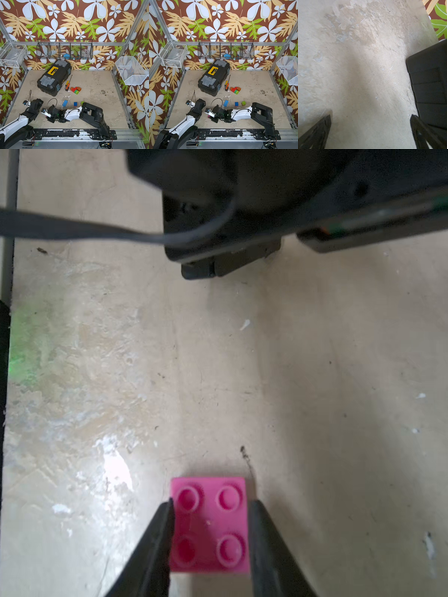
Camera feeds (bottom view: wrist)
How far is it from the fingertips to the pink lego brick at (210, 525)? It's 0.4 cm.
